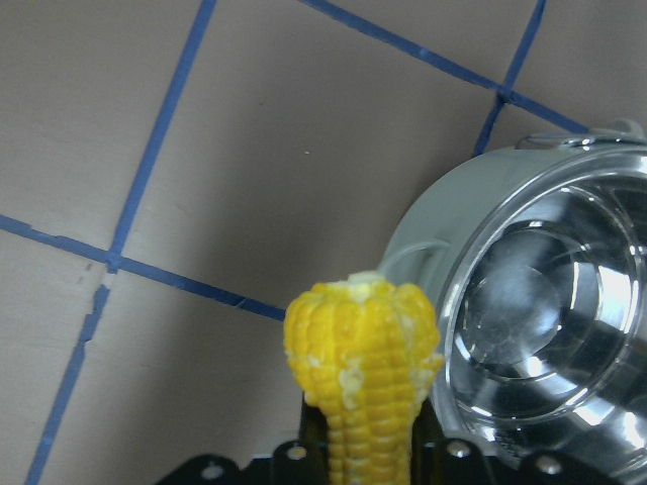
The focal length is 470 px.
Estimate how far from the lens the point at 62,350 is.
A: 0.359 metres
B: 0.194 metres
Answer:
A
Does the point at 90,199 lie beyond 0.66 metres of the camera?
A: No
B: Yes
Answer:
A
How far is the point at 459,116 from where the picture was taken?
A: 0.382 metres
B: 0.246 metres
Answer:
A
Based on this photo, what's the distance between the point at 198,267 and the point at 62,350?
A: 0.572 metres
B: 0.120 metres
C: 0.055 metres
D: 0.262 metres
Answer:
B
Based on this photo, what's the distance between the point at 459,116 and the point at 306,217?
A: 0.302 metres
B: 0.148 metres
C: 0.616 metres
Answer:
B
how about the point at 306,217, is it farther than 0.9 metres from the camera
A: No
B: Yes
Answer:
A
